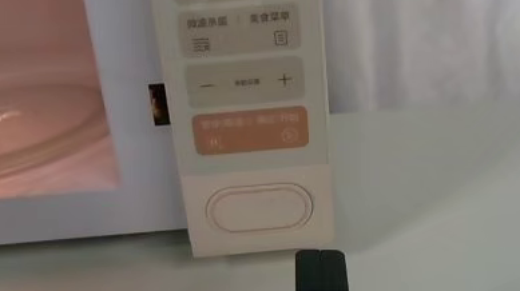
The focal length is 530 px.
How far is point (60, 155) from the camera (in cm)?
36.0
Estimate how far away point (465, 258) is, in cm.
30.0
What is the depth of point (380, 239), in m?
0.321
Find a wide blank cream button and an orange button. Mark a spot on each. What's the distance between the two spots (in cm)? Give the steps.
Wide blank cream button: pixel (274, 206), depth ≈ 28.4 cm
Orange button: pixel (250, 131), depth ≈ 26.9 cm
Difference in the image plane ≈ 4.3 cm
Depth difference = 28.4 - 26.9 = 1.5 cm
Total distance = √(difference in the image plane² + depth difference²) = √(4.3² + 1.5²) = 4.6 cm
